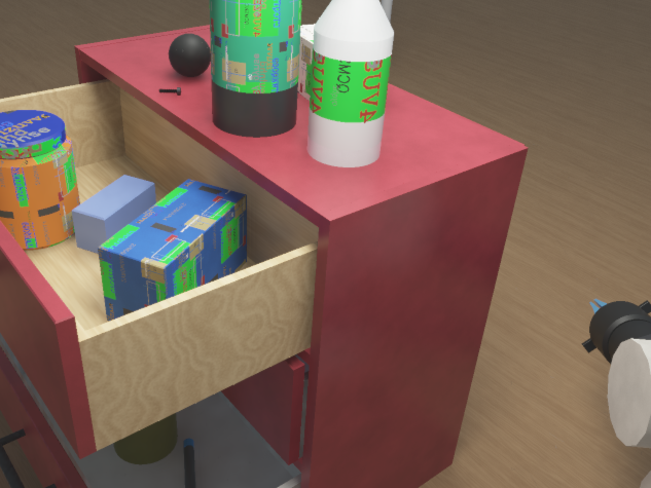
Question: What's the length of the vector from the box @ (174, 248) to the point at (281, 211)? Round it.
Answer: roughly 4 inches

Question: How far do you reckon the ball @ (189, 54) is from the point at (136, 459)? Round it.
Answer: roughly 18 inches

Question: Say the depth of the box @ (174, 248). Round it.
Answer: roughly 22 inches

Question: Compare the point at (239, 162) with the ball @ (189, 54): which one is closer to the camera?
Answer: the point at (239, 162)

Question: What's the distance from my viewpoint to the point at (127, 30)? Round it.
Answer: roughly 86 inches

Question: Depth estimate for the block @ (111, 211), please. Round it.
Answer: roughly 26 inches

